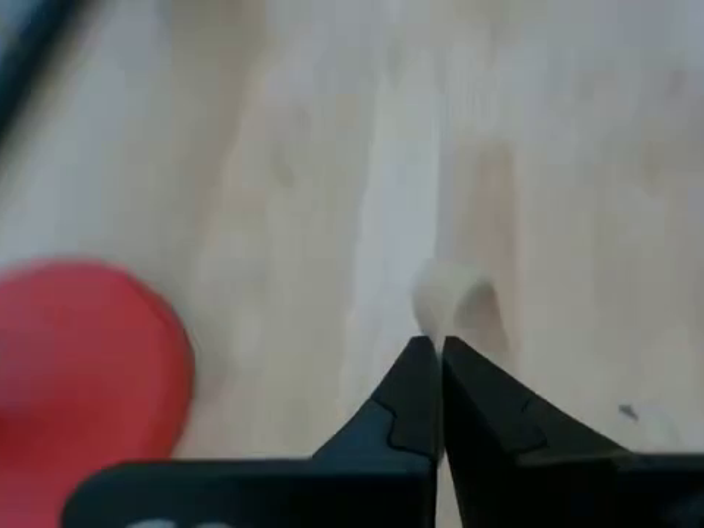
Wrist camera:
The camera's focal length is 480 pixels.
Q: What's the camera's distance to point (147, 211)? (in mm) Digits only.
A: 289
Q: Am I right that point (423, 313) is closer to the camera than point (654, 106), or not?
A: yep
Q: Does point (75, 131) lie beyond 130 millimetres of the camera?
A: yep
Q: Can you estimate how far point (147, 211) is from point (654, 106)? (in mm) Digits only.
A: 319
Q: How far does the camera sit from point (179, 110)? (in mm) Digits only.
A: 321
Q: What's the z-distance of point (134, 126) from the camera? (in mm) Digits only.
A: 319
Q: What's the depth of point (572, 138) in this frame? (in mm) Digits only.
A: 282
